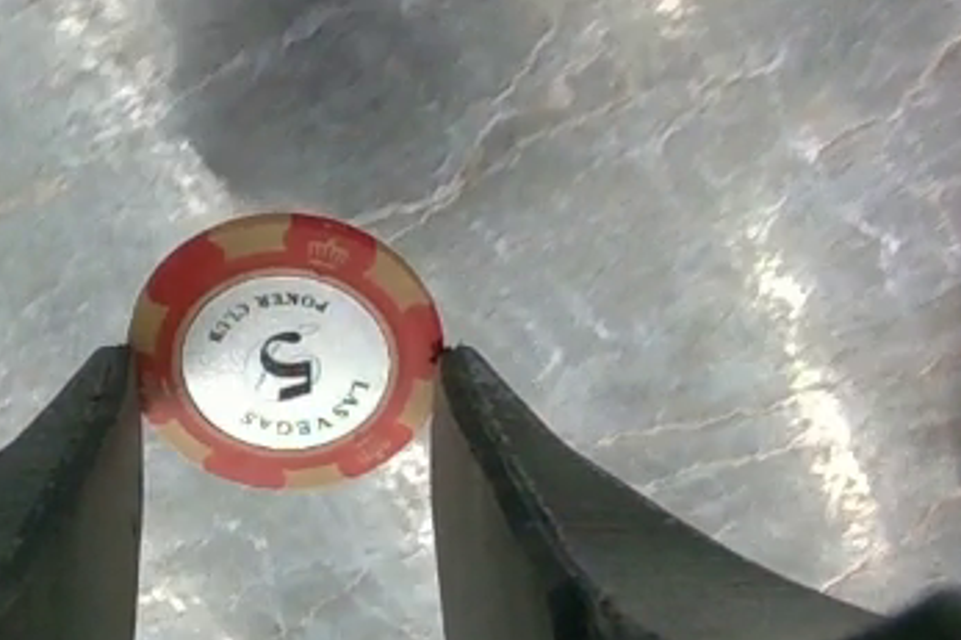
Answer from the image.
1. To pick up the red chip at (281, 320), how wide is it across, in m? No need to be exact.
0.04 metres
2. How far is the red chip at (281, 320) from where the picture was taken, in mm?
142 millimetres
